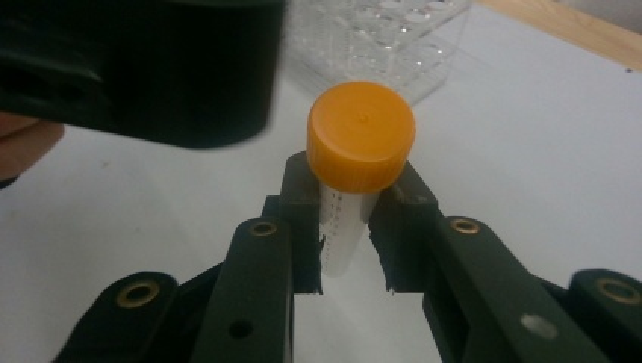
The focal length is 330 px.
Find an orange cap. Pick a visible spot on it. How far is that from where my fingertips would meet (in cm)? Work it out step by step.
Where the fingertips would meet: at (346, 200), depth ≈ 11.2 cm
Orange cap: at (362, 120), depth ≈ 7.1 cm
Forward = object depth − fingertip depth = 7.1 − 11.2 = -4.1 cm
Right of the fingertips ≈ 0.0 cm
Down from the fingertips ≈ -2.0 cm
Total distance = √(forward² + right² + down²) = √((-4.1)² + 0.0² + (-2.0)²) = 4.6 cm
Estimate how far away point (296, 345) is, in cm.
17.8
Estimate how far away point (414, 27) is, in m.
0.215
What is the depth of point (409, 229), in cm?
7.7
